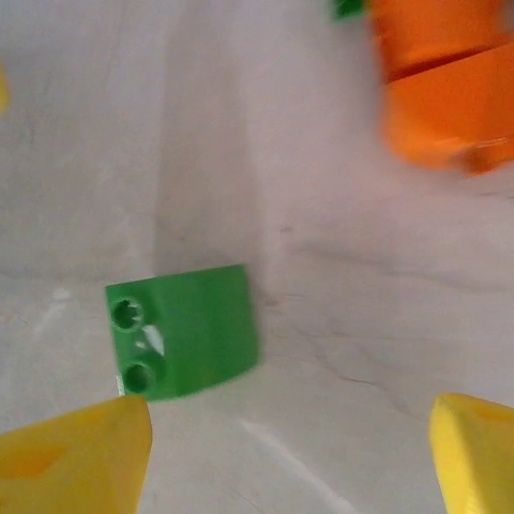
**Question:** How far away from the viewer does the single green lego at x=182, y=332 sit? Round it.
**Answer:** It's 4 inches away.

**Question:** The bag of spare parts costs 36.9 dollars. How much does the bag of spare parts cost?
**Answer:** It costs 36.9 dollars.

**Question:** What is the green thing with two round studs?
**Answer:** A toy building brick

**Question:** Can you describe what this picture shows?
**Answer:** A green toy brick lies on a pale marbled surface between two yellow gripper fingers, with blurry orange pieces at the top right.

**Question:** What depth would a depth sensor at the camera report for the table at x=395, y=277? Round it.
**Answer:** It's roughly 5 inches from the lens.

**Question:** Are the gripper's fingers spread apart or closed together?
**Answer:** They are spread apart.

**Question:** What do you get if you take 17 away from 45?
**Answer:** Taking 17 away from 45 leaves 28.

